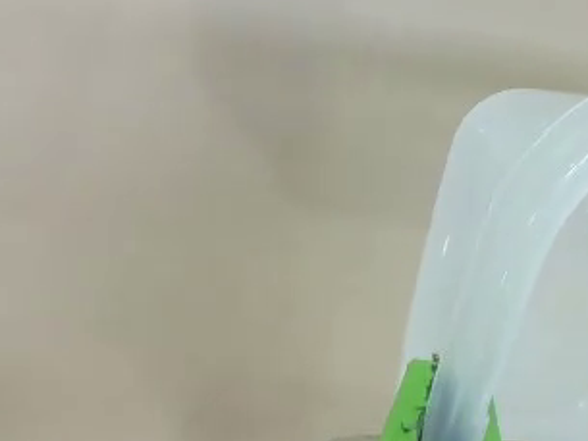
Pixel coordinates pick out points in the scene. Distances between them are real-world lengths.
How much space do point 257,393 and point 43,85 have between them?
7.47 inches

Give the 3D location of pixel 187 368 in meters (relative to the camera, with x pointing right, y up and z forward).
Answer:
(-0.056, -0.076, 0.356)

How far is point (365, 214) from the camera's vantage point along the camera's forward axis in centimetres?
34.3

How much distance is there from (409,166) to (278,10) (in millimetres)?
99

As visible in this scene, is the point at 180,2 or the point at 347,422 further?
the point at 347,422

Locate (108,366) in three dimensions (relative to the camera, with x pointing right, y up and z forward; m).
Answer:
(-0.098, -0.075, 0.351)

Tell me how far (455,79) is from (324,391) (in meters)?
0.176

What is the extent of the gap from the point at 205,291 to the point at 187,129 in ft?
0.264

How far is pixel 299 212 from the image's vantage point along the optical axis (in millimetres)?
339

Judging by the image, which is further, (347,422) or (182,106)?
(347,422)

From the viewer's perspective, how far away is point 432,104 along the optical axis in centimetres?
33.1

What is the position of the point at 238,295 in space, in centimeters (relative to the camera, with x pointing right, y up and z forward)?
(-2.8, -3.7, 34.8)

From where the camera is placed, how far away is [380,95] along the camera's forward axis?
1.076ft

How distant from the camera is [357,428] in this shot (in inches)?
14.80

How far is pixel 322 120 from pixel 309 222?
0.165 ft

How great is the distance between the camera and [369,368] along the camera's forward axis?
366 mm

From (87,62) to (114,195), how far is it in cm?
6.4

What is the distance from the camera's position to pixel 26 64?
30.8 centimetres

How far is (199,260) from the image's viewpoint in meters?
0.341

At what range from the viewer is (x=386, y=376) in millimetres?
369
